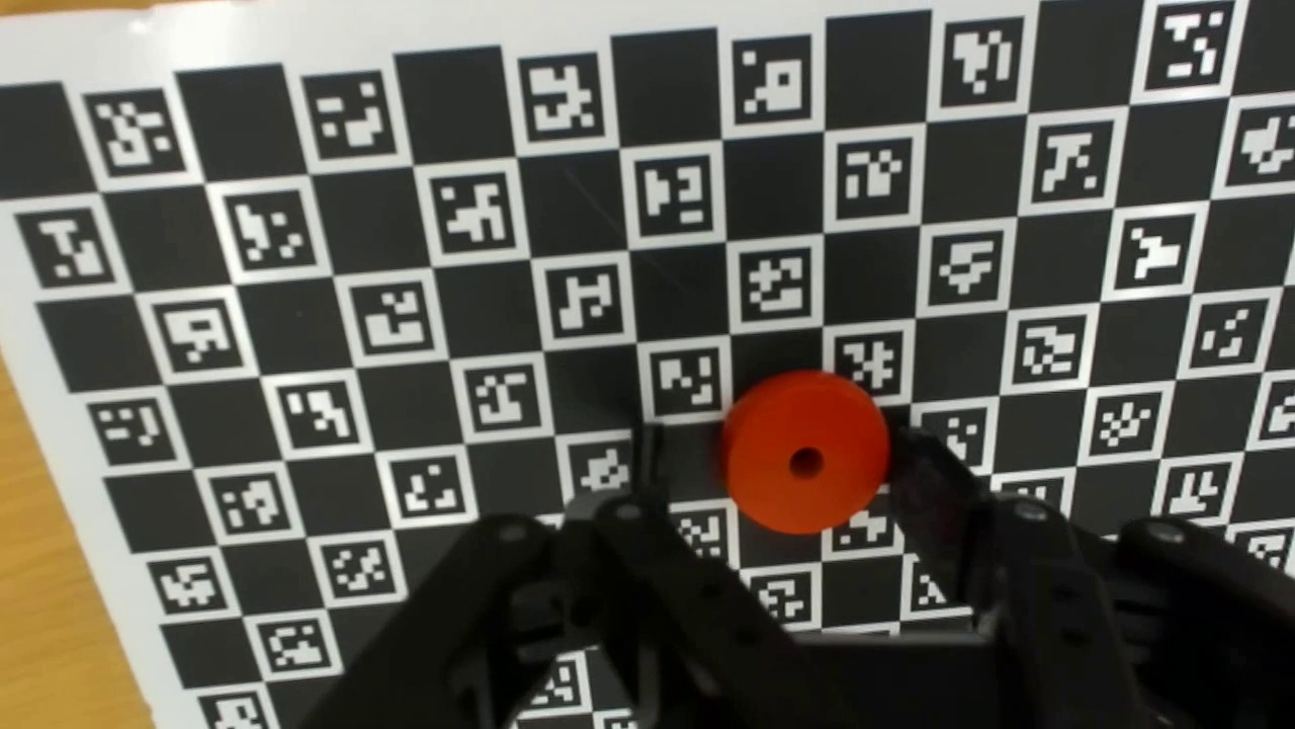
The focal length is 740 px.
Question: Would the ungripped orange circle at pixel (805, 429) go between two walls 0.02 m apart?
Answer: No.

Question: How much distance lies between the ungripped orange circle at pixel (805, 429) and the checkerboard at pixel (497, 304), point to point (m)? No need to be exact. Digits only.
Answer: 0.07

Question: How far off is the checkerboard at pixel (497, 304) from whoever took this picture (m)? No need to be exact. Digits only.
Answer: 0.15

